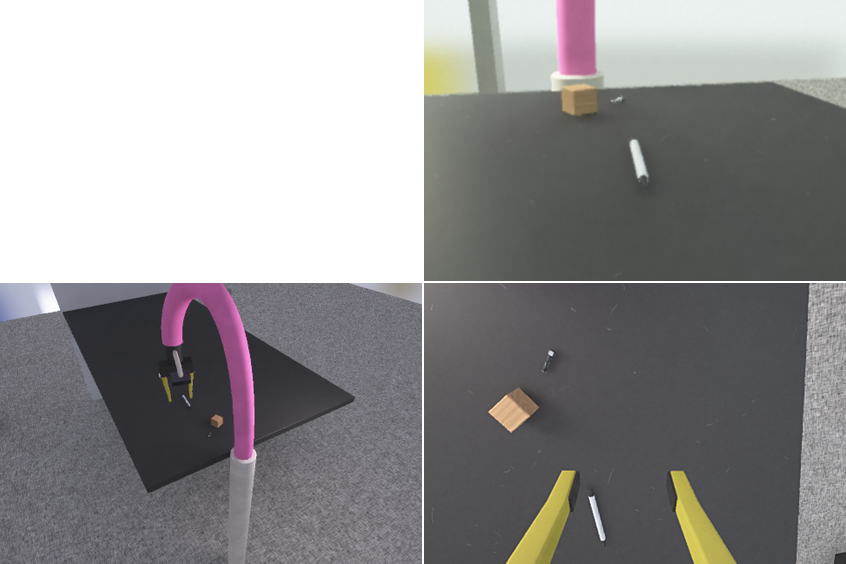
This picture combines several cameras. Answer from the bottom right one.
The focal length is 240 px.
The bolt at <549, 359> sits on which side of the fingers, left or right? Should be left.
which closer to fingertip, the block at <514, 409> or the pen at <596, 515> The answer is the block.
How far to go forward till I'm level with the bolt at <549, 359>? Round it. About 15 centimetres.
